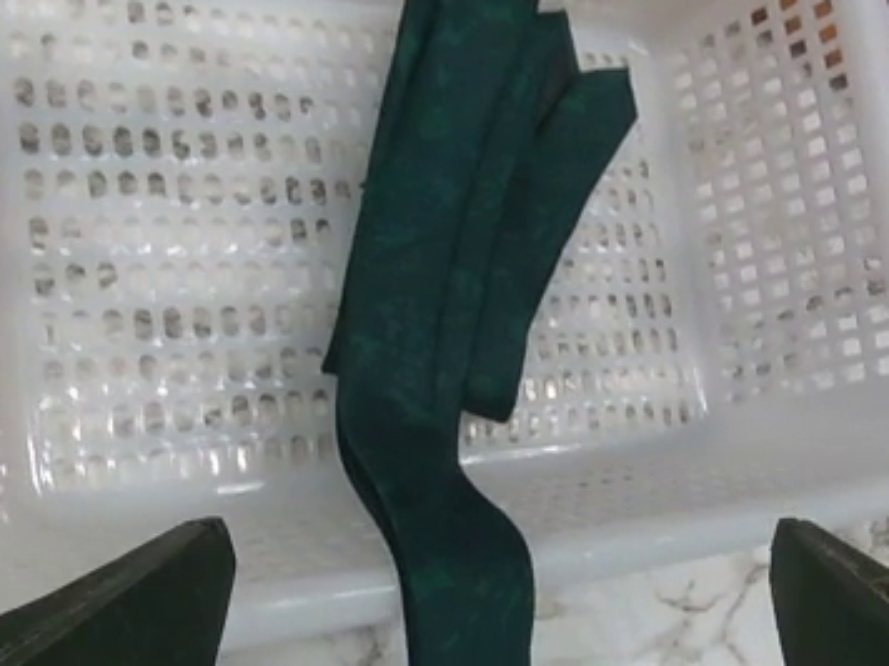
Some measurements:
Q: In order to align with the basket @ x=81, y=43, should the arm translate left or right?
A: Left.
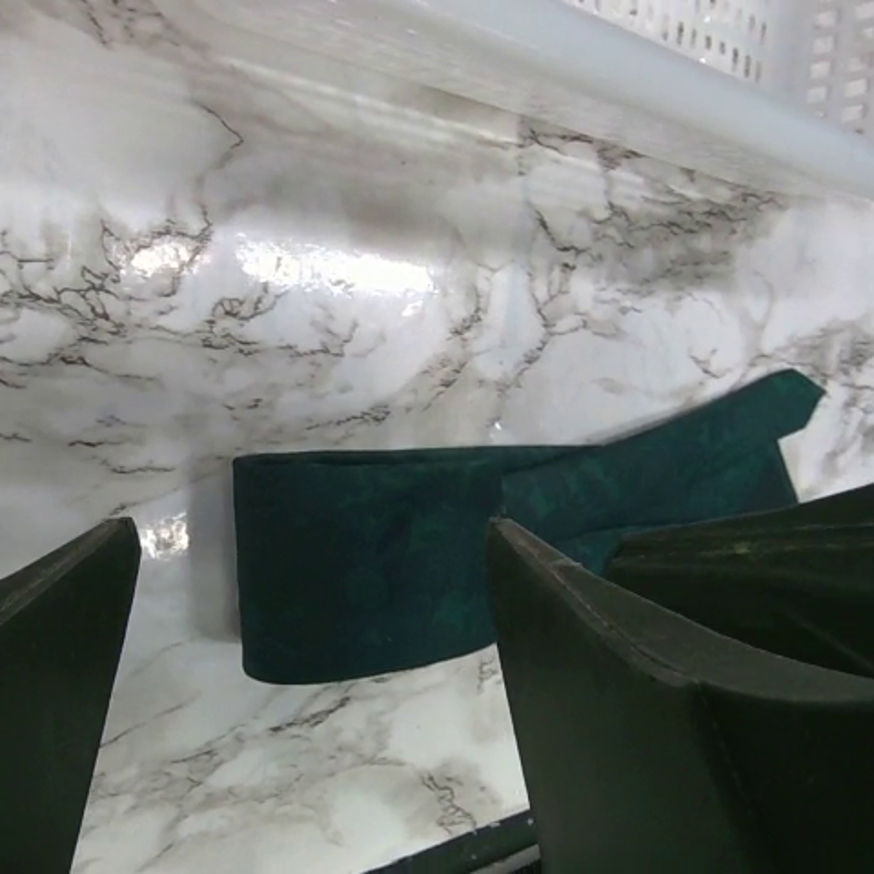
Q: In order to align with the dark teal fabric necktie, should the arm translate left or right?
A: Right.
